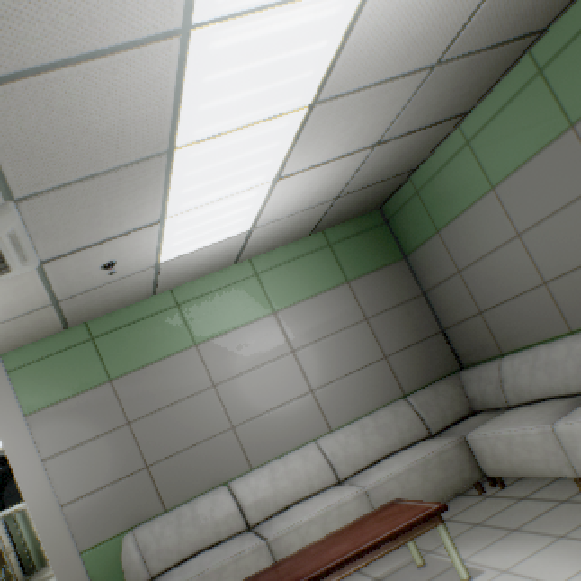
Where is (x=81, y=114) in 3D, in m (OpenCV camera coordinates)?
(-1.03, -0.85, 2.81)

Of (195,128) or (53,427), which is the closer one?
(195,128)

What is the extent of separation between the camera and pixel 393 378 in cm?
678

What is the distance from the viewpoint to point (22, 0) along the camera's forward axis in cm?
207

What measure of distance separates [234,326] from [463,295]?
2546mm

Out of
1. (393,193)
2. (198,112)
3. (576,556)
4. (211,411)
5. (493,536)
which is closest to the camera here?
(198,112)

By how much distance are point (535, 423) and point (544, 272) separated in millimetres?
1408

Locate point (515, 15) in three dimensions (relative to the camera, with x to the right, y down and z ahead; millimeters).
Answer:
(1451, -1789, 4192)

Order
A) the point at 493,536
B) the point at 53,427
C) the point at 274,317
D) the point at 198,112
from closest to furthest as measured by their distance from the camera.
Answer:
1. the point at 198,112
2. the point at 493,536
3. the point at 53,427
4. the point at 274,317

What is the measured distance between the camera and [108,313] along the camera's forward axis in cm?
612

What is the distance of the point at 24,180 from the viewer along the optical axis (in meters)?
3.07

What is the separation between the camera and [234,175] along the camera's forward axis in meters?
4.36

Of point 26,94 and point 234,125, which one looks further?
point 234,125

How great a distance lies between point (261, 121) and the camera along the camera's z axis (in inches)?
151

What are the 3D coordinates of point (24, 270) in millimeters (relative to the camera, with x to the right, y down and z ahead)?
(-1912, -133, 3957)

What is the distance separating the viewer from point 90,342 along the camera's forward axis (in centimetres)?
597

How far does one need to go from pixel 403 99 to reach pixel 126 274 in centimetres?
274

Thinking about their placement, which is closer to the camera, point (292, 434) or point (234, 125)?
point (234, 125)

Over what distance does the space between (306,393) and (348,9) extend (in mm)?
4191

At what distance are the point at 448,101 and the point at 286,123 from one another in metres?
1.77

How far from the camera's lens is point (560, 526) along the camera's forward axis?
4206mm

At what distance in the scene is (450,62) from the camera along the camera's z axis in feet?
14.4

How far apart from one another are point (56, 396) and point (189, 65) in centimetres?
406
